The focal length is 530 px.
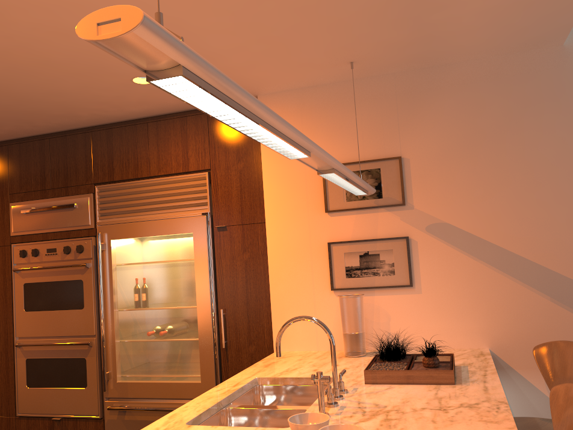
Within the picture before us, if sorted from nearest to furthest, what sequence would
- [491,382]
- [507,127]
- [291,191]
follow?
[491,382] → [507,127] → [291,191]

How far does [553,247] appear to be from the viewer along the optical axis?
297 centimetres

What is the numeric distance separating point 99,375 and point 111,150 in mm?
1628

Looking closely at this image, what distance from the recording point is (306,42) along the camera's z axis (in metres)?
2.74

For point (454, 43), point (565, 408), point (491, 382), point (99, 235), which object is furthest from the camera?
point (99, 235)

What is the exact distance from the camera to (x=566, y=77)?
3.00m

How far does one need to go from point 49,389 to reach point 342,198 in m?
2.60

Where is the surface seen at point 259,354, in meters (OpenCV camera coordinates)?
(-0.18, 0.91, 3.48)

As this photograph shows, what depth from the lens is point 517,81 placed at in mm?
3077

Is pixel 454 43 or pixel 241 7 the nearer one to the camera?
pixel 241 7

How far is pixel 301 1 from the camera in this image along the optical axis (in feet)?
7.55

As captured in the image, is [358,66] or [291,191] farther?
[291,191]

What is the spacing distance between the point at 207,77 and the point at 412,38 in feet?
6.73

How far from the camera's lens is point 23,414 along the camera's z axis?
4.02 metres

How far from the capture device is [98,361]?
3.83 metres

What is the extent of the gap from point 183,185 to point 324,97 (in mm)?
1145

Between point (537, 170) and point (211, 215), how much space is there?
2065 mm

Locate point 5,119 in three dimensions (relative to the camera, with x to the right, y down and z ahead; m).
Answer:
(-1.95, -0.66, 3.70)

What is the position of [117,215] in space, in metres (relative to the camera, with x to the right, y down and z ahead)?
(-1.22, 0.01, 3.87)

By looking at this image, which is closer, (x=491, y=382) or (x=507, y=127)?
(x=491, y=382)

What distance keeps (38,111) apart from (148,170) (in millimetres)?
809

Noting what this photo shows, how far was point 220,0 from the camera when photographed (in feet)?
7.37

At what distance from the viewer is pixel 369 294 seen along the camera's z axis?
3254 mm
